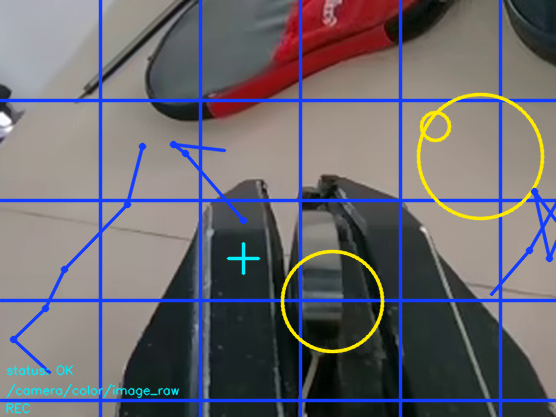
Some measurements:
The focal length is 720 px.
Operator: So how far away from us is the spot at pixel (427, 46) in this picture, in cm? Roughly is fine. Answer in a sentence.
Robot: Looking through the camera, the spot at pixel (427, 46) is about 44cm away.
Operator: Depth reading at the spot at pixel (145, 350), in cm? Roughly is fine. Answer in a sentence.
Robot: In this image, the depth of the spot at pixel (145, 350) is roughly 7cm.
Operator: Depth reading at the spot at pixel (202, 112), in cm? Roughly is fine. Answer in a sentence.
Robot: The distance between the lens and the spot at pixel (202, 112) is 53cm.
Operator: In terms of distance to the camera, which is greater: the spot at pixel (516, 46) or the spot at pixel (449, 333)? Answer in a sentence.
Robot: When the spot at pixel (516, 46) and the spot at pixel (449, 333) are compared by camera distance, the farther is the spot at pixel (516, 46).
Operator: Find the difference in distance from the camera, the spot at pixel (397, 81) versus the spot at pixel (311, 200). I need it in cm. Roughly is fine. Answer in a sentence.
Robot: The spot at pixel (397, 81) is farther from the camera than the spot at pixel (311, 200) by 34cm.
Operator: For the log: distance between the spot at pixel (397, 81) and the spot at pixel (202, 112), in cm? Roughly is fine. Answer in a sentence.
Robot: Between the spot at pixel (397, 81) and the spot at pixel (202, 112), the distance is 16cm.
